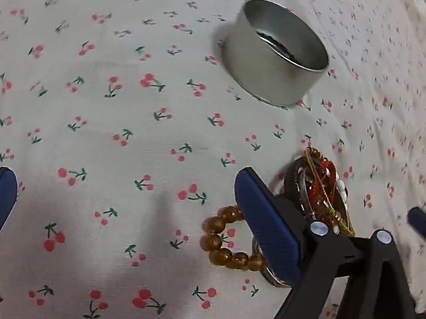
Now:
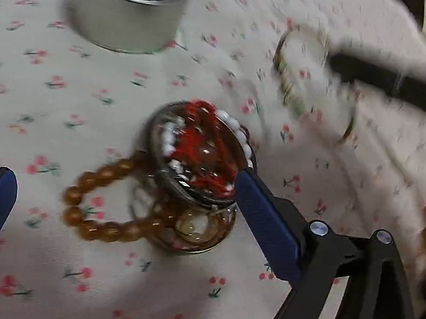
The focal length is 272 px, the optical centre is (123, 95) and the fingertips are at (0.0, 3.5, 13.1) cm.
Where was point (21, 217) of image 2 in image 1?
[167, 237]
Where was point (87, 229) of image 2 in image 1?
[222, 256]
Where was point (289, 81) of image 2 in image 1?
[379, 157]
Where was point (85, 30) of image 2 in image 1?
[235, 72]
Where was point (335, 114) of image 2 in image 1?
[403, 192]
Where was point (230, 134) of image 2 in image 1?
[337, 193]
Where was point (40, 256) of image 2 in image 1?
[175, 274]
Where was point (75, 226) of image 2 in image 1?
[209, 251]
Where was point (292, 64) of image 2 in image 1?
[383, 142]
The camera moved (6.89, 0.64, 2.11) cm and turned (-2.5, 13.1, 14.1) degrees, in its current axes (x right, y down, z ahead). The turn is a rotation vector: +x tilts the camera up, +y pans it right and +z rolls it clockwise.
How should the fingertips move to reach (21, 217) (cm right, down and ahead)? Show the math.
Same point in image 1: (167, 237)
Lens distortion: too large to triangulate
Estimated depth ≈ 13.5 cm
Right of the camera ≈ -5.8 cm
Down from the camera ≈ 7.0 cm
From the fingertips = (right, down, depth) − fingertips = (-5.8, 7.0, 13.5) − (0.0, 3.5, 13.1) = (-5.8, 3.5, 0.4) cm
Would closing now pinch that exact spot? no
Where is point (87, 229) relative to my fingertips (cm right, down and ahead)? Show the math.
Same point in image 1: (222, 256)
Lens distortion: too large to triangulate
Estimated depth ≈ 13.4 cm
Right of the camera ≈ -2.0 cm
Down from the camera ≈ 7.3 cm
From the fingertips = (right, down, depth) − fingertips = (-2.0, 7.3, 13.4) − (0.0, 3.5, 13.1) = (-2.0, 3.8, 0.3) cm
Would closing now pinch that exact spot? no
